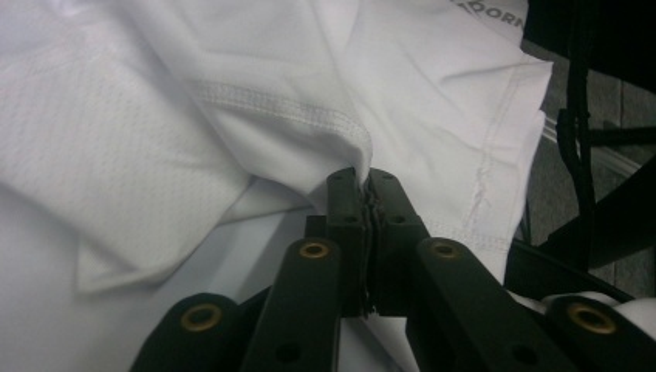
How far away from the viewer does the spot at (348,273) sit? 8 cm
Depth estimate for the spot at (594,141), please. 100 cm
what depth is the spot at (288,165) at 11 cm
Could you tell me how far apart the spot at (350,234) and the spot at (263,126) really are? 5 cm
